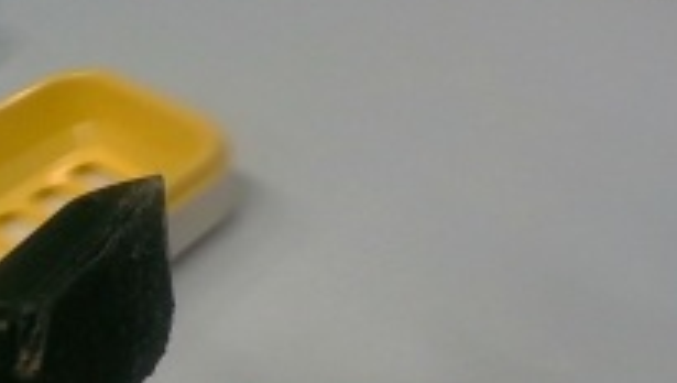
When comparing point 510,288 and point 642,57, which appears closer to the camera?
point 510,288

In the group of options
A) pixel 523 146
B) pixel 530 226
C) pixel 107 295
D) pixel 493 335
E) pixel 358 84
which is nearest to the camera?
pixel 107 295

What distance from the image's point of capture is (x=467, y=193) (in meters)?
0.283

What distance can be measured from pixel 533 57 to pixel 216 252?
0.643ft

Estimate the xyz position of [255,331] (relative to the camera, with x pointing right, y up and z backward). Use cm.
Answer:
(-2.6, -4.5, -23.4)

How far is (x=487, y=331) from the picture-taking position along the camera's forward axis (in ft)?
0.757

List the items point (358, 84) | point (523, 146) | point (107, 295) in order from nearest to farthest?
point (107, 295) < point (523, 146) < point (358, 84)

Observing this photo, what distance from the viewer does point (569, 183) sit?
285 millimetres

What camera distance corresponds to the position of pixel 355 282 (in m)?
0.249

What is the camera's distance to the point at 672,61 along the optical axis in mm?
355

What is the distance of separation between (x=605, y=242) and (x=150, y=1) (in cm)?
29.1

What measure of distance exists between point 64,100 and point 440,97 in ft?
0.536

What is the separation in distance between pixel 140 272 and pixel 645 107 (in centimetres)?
29.5

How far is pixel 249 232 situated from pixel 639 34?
0.242 meters

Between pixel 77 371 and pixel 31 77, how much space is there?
323 millimetres

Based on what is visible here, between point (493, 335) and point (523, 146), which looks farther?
point (523, 146)

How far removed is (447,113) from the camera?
0.325 metres

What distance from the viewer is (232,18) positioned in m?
0.402

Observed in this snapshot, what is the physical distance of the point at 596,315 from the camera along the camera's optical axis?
235mm

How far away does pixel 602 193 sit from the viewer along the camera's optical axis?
0.280 meters

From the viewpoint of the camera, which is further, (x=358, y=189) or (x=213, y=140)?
(x=358, y=189)

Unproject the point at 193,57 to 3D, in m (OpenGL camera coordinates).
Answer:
(-0.074, 0.068, -0.369)

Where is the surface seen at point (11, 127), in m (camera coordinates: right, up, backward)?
(-0.123, 0.024, -0.276)
